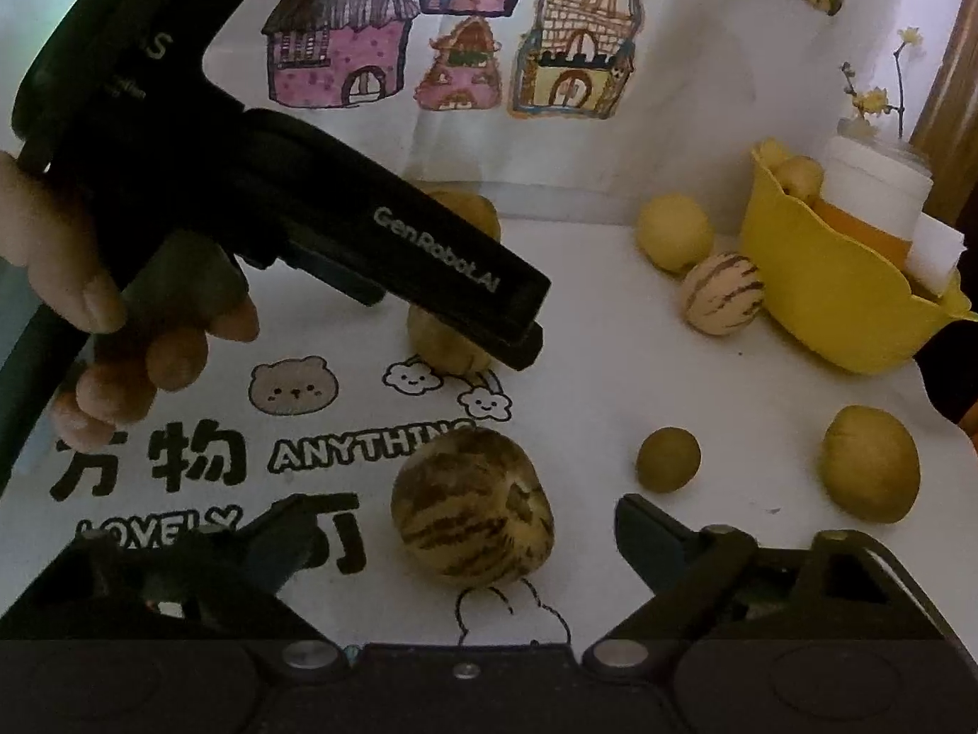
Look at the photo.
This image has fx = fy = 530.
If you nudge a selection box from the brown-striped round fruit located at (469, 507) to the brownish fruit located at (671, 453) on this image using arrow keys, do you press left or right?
right
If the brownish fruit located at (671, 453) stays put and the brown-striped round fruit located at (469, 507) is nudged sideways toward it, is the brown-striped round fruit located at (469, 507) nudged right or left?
right
